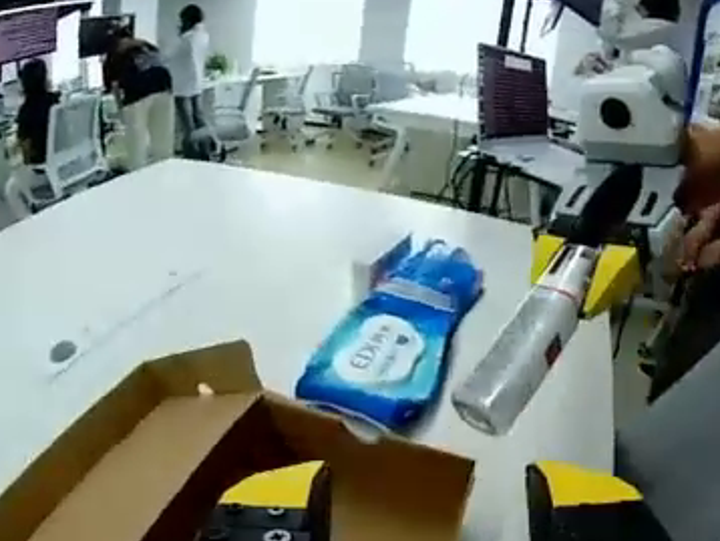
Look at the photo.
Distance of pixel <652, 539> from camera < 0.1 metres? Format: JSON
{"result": true}
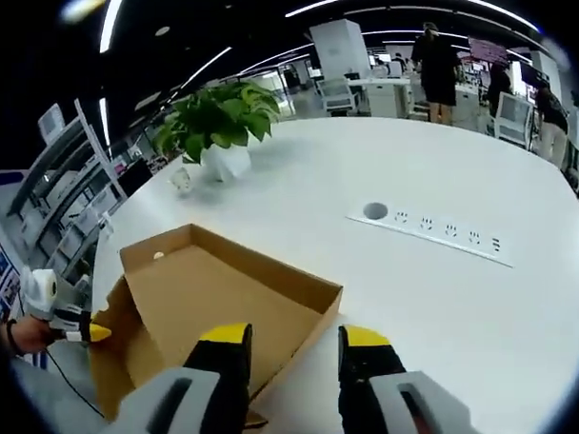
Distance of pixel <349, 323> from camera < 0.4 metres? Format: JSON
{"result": true}
